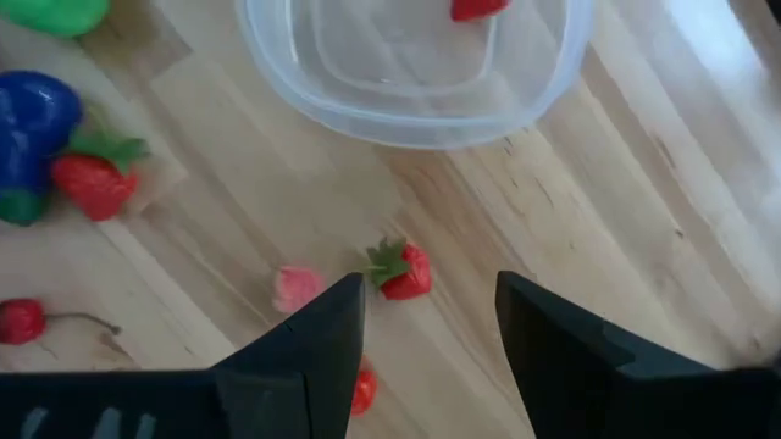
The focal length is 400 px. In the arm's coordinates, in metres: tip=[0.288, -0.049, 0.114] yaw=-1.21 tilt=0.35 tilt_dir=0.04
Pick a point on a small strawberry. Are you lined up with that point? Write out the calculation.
Small strawberry: at (400, 268)
Spot straight below the gripper: (395, 251)
Error right in the image ≈ 0.002 m
Error up in the image ≈ -0.008 m
Image right, in the arm's axes = (cos(yaw), sin(yaw)) = (cos(-1.21), sin(-1.21)) = (0.353, -0.936)
Image up, in the arm's axes = (-sin(yaw), cos(yaw)) = (0.936, 0.353)
Move = error right × image right + error up × image up = 0.002 × (0.353, -0.936) + (-0.008) × (0.936, 0.353) = (-0.007, -0.005) m
Target = tip + move = (0.288, -0.049) + (-0.007, -0.005) = (0.281, -0.054) m
Length of the move = √((-0.007)² + (-0.005)²) = 0.009 m
Lined up (within 0.02 m)? 0.009 < 0.02, so yes
